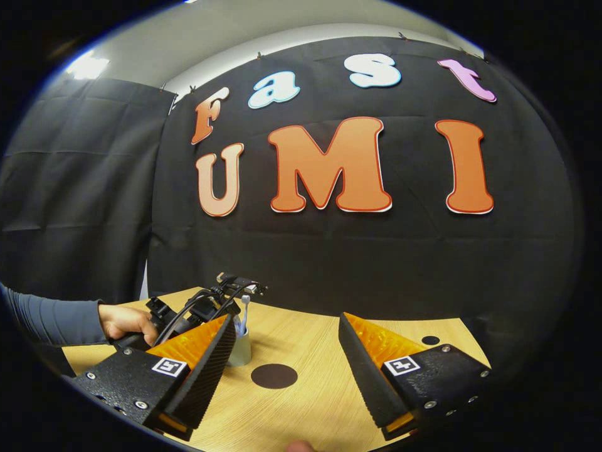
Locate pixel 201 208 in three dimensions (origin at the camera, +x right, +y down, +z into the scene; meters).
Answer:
(-0.426, -0.087, 0.783)

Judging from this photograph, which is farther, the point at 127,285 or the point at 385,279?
the point at 127,285

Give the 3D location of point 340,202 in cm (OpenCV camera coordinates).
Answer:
(10.6, -7.2, 53.0)

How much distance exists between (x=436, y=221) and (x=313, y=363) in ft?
1.609

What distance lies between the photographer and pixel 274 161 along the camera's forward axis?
2.019 ft

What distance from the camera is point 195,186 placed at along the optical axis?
78.8cm

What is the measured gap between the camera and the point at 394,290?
1.640 feet

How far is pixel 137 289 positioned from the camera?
2.278ft

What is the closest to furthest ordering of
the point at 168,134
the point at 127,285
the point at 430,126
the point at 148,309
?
the point at 430,126, the point at 148,309, the point at 127,285, the point at 168,134

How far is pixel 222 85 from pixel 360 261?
1.102 meters

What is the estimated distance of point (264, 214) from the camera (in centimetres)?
64.7

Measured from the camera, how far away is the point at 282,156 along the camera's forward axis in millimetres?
595

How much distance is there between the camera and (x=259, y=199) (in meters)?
0.650

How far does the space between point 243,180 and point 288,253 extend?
33.1 cm

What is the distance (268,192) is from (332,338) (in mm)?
532

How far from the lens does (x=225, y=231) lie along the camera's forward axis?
72.9cm

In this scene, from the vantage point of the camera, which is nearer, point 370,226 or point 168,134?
point 370,226
